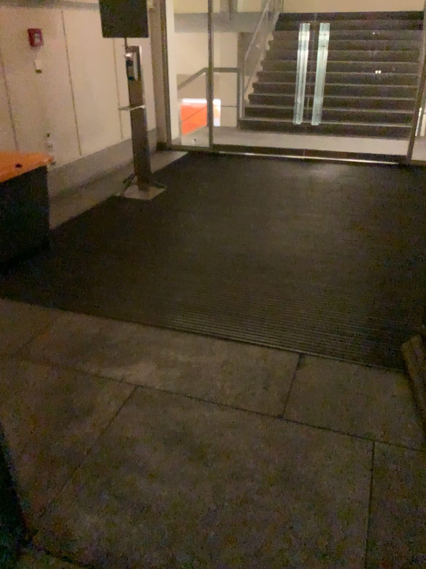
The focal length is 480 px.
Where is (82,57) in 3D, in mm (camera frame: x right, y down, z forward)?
(-1307, -2214, 4785)

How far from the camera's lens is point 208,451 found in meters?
1.83

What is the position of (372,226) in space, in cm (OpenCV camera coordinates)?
(134, -43, 397)

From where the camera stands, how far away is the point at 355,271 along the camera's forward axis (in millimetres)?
3236

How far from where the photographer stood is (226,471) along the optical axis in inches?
68.9

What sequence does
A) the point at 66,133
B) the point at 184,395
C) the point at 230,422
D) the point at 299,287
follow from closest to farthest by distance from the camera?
the point at 230,422, the point at 184,395, the point at 299,287, the point at 66,133

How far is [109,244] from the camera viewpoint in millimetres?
3703

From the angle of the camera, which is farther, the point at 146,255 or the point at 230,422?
the point at 146,255

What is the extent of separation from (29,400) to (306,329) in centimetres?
144

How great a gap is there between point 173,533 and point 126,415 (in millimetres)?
581

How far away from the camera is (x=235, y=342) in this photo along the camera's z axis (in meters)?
2.49

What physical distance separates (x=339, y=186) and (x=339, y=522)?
13.0 feet

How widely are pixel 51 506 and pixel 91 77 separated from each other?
4476 millimetres

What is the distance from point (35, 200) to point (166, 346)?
153 cm

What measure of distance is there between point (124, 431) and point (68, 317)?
100 cm

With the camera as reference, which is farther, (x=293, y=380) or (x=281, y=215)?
(x=281, y=215)

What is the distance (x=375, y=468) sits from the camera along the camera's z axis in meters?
1.76

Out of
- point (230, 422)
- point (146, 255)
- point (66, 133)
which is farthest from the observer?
point (66, 133)

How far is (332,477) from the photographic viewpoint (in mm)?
1720

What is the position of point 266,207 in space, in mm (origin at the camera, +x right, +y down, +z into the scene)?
(506, -668, 4445)

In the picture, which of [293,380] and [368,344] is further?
[368,344]

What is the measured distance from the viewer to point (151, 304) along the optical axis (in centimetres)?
285

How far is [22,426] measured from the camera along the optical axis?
6.40ft
